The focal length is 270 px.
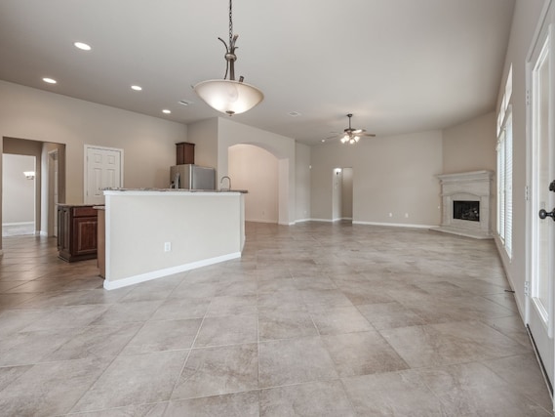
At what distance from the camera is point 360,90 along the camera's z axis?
5309mm

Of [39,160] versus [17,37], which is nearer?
[17,37]

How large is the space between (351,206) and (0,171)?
11399 mm

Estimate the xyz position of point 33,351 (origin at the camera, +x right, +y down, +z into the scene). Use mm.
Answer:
(-1694, 989, 1822)

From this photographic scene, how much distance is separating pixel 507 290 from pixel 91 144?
25.4ft

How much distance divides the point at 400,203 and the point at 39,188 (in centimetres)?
1111

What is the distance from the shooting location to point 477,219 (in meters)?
7.21

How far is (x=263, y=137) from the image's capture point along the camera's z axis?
853 cm

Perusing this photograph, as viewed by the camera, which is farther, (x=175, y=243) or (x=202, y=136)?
(x=202, y=136)

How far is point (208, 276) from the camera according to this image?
11.7 feet

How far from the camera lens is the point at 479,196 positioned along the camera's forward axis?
23.1ft

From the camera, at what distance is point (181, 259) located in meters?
3.81

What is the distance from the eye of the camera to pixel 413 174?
29.8 ft

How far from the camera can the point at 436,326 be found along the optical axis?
2.21m

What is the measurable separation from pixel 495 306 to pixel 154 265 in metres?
3.84

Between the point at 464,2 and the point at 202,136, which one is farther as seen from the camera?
the point at 202,136

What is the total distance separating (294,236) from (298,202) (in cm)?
385

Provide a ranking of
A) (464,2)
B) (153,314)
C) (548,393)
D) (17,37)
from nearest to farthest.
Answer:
(548,393) → (153,314) → (464,2) → (17,37)

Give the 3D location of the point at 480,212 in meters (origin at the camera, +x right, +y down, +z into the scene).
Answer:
(5.28, 0.10, 7.00)

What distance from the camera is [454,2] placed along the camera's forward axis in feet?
9.49

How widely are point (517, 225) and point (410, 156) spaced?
22.7 feet

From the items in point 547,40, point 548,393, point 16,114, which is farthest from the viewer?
point 16,114

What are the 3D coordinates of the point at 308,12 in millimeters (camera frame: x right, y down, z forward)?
(351, -2216, 3012)
